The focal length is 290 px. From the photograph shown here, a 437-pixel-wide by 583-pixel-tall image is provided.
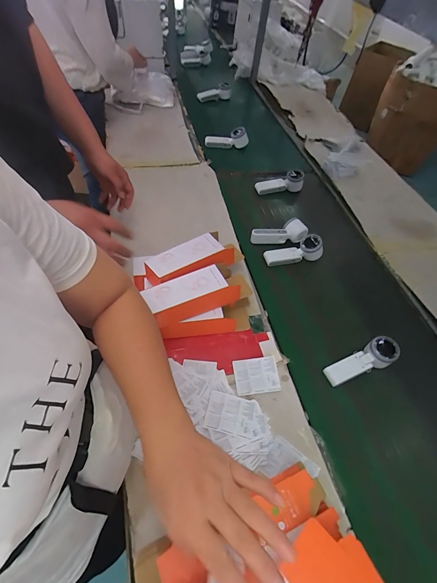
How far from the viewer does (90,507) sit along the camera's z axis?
1.102 ft

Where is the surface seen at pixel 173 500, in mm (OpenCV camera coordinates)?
(-40, 187, 256)

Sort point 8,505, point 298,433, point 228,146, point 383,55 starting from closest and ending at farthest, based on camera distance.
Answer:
point 8,505, point 298,433, point 228,146, point 383,55

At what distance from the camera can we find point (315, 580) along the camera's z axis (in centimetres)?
31.7

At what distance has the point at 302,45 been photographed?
1.346 meters

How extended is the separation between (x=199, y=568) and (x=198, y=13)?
9.766ft

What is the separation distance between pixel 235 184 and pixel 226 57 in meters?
1.189

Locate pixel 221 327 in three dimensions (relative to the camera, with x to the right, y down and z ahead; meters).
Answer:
(0.007, 0.079, 0.630)

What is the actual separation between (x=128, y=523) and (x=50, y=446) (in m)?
0.327

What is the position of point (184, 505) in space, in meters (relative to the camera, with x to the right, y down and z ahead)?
(-0.030, 0.189, 0.253)

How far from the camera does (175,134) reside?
1145 millimetres

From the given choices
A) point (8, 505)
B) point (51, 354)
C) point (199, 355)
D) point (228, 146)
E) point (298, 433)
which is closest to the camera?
point (8, 505)

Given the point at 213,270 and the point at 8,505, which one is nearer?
the point at 8,505

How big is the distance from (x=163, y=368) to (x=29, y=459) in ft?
0.487

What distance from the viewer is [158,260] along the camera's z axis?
61.0 centimetres

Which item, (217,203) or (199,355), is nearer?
(199,355)

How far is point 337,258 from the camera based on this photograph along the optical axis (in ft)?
2.592

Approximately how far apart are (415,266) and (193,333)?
0.662 meters

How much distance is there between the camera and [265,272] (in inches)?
30.82

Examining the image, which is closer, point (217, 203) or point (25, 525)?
point (25, 525)

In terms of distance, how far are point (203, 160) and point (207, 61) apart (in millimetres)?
939

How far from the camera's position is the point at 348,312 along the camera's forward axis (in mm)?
710

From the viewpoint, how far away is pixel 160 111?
119.2 cm
